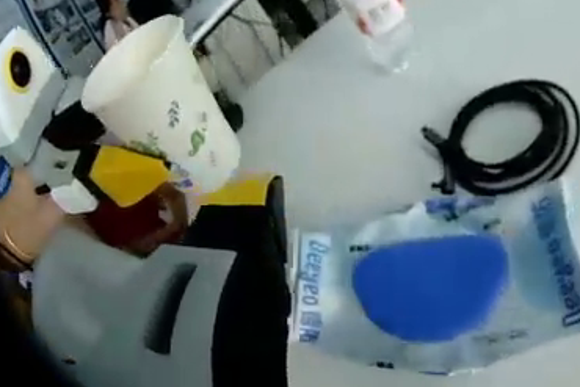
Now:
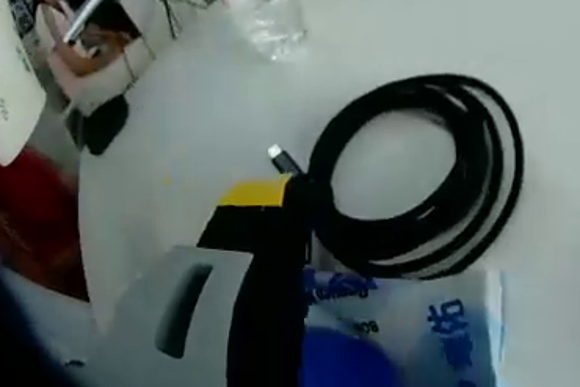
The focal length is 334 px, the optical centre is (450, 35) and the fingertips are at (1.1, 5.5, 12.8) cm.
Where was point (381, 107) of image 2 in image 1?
[493, 99]
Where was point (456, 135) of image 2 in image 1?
[543, 113]
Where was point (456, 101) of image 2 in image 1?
[543, 95]
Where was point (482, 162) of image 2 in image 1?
[558, 126]
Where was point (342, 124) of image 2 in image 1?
[468, 111]
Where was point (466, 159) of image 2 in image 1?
[549, 124]
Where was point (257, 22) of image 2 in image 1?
[390, 46]
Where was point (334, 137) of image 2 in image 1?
[464, 118]
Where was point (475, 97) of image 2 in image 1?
[552, 93]
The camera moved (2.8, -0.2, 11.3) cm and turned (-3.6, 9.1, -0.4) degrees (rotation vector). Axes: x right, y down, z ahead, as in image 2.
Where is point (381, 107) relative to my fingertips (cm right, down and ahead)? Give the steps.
Same point in image 1: (493, 99)
Lens distortion: small
Without the rotation = (493, 99) rotated by (3.6, -9.1, 0.4) degrees = (439, 77)
Disparity in x = 439 - 381 = 58 px
Pixels from centre = 439 - 450 = -11 px
Depth = (focal length * move right - pixels from centre * move ahead) / disparity = (334 * 2.8 - (-11) * 11.3) / 58 = (935.2 - (-124.3)) / 58 = 1059.5 / 58 = 18.3 cm
Right of the camera = (x - centre x) * depth / focal length = (381 - 450) * 18.3 / 334 = -3.8 cm
Down from the camera = (y - centre y) * depth / focal length = (107 - 35) * 18.3 / 334 = 3.9 cm
From the fingertips = (right, down, depth) - fingertips = (-3.8, 3.9, 18.3) - (1.1, 5.5, 12.8) = (-4.9, -1.6, 5.5) cm
Between the fingers? no
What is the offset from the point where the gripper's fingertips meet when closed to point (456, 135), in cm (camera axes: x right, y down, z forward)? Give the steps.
Same point in image 1: (543, 113)
Lens distortion: small
Without the rotation = (543, 113) rotated by (3.6, -9.1, 0.4) degrees = (487, 90)
Disparity in y = 90 - 135 = -45 px
Pixels from centre = 90 - 35 = 55 px
Depth = (focal length * move down - pixels from centre * move ahead) / disparity = (334 * (-0.2) - 55 * 11.3) / (-45) = (-66.8 - 621.5) / (-45) = -688.3 / (-45) = 15.3 cm
Right of the camera = (x - centre x) * depth / focal length = (456 - 450) * 15.3 / 334 = 0.3 cm
Down from the camera = (y - centre y) * depth / focal length = (135 - 35) * 15.3 / 334 = 4.6 cm
From the fingertips = (right, down, depth) - fingertips = (0.3, 4.6, 15.3) - (1.1, 5.5, 12.8) = (-0.8, -0.9, 2.5) cm
Between the fingers? no
